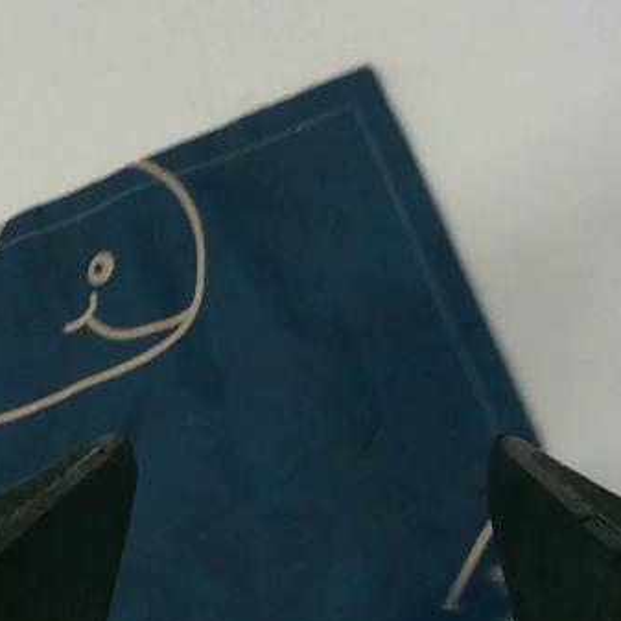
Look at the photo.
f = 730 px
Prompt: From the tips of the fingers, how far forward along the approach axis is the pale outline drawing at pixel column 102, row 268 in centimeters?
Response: 23.5 centimeters from the fingertips.

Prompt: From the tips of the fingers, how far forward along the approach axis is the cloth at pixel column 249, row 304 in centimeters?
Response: 20.4 centimeters from the fingertips.

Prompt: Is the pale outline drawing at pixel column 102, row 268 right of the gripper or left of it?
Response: Easy: left.

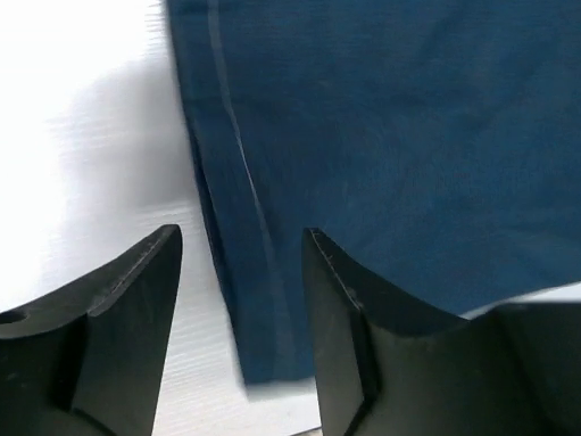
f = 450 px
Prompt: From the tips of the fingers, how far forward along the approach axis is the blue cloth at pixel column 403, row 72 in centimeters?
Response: 11.4 centimeters from the fingertips.

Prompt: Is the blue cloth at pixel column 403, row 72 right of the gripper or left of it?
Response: Easy: right.

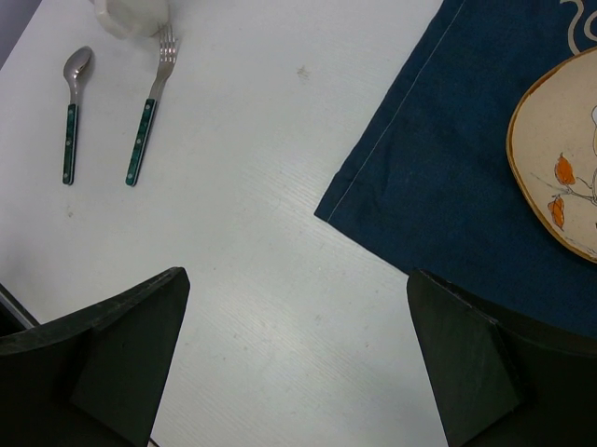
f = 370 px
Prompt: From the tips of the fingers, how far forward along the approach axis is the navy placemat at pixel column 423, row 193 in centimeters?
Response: 17.4 centimeters from the fingertips.

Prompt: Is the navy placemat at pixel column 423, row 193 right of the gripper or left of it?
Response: Easy: right.

